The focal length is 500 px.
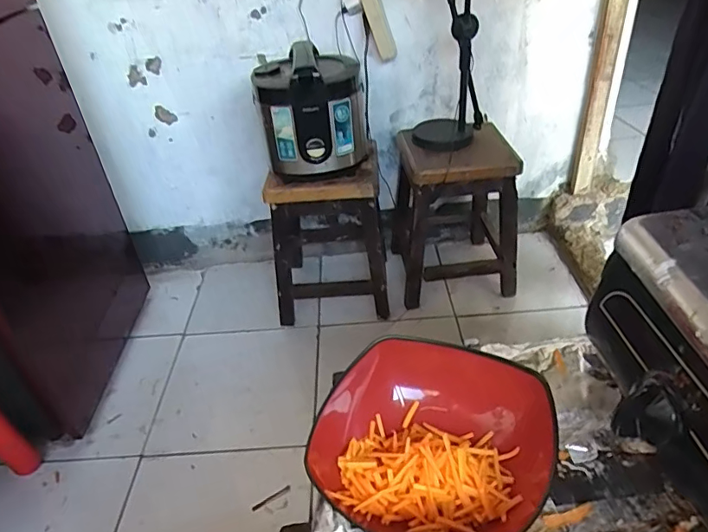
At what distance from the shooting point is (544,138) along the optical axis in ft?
5.287

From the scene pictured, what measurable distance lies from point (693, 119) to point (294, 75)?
87.4 cm

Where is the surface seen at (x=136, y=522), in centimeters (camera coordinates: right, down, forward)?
(-46.4, 54.5, 107.3)

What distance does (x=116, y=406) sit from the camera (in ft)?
4.369

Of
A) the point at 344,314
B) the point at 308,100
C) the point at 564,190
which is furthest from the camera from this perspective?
the point at 564,190

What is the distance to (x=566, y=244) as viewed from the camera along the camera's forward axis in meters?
1.749

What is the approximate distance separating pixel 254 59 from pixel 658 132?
42.14 inches

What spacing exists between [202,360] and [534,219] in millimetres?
1220

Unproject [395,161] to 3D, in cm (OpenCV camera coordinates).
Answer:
(13.4, -33.9, 163.8)

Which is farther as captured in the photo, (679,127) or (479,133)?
(479,133)

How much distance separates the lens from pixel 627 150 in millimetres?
1891

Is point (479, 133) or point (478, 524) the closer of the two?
point (478, 524)

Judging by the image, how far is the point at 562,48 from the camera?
1.451 metres

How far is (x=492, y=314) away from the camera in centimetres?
154.3

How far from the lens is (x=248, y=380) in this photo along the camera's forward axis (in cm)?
139.7

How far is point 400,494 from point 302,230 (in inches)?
55.30

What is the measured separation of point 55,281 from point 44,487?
2.469 ft

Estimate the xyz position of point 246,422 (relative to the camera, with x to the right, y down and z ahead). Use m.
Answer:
(-0.267, 0.387, 1.247)

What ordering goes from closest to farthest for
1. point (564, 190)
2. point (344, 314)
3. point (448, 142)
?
point (448, 142), point (344, 314), point (564, 190)

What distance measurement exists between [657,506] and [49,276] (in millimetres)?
1790

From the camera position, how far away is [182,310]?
163.9 centimetres

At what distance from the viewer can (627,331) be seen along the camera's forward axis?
16.29 inches

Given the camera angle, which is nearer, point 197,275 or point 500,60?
point 500,60
